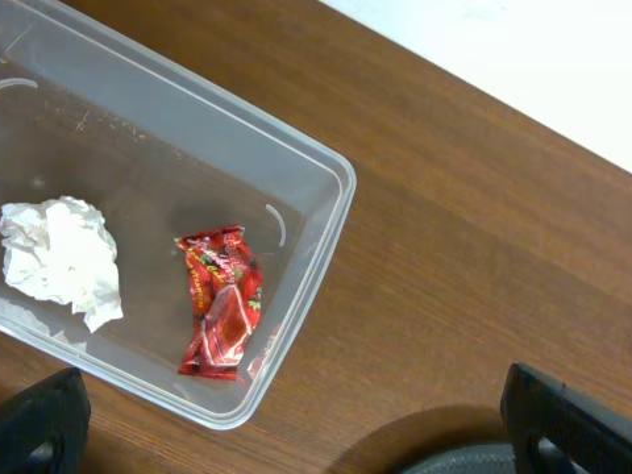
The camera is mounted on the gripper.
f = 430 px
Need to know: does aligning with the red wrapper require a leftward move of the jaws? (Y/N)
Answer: Y.
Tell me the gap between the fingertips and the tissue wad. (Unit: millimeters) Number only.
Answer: 248
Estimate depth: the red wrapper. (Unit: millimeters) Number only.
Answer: 321
